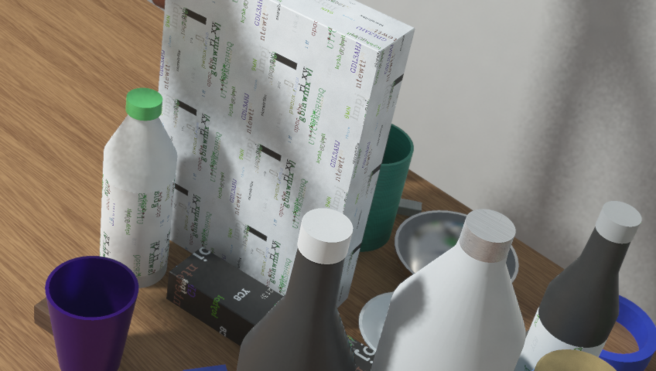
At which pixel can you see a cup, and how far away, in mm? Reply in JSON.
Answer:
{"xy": [90, 298], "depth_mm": 852}

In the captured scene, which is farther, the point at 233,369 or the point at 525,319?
the point at 525,319

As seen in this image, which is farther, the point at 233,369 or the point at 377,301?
the point at 377,301

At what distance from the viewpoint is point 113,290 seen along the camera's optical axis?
0.84 m

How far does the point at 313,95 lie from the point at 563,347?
28.5cm

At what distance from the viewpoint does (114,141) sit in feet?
2.81

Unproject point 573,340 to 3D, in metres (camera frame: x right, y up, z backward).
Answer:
(0.196, -0.124, -0.803)

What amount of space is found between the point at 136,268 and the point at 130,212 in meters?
0.07

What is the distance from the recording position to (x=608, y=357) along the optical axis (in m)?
0.93

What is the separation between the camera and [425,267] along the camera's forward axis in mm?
629

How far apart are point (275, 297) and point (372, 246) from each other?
15.9 centimetres

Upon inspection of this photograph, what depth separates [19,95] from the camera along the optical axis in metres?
1.14

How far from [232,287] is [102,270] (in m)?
0.12

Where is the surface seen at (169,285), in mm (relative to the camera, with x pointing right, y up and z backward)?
(-144, -91, -918)

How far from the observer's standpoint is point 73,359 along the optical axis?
0.82 metres

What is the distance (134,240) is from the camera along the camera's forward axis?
2.945 ft

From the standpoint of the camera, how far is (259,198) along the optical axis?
89.5 centimetres

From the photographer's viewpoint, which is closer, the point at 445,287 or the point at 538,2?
the point at 445,287
